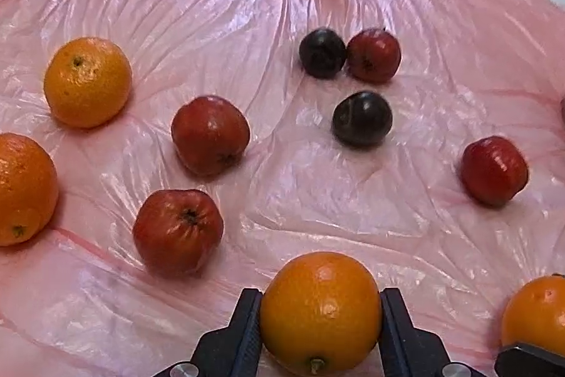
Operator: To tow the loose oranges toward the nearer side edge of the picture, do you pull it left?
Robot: Yes.
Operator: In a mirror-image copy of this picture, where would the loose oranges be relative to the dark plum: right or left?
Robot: Right.
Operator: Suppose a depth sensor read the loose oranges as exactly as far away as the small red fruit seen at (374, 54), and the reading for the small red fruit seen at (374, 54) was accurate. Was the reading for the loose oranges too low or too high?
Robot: Too high.
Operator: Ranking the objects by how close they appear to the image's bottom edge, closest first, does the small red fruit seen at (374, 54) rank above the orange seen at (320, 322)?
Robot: No.
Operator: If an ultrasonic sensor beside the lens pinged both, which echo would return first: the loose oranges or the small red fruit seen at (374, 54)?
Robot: The loose oranges.
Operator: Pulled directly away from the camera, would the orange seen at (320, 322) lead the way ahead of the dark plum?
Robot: No.
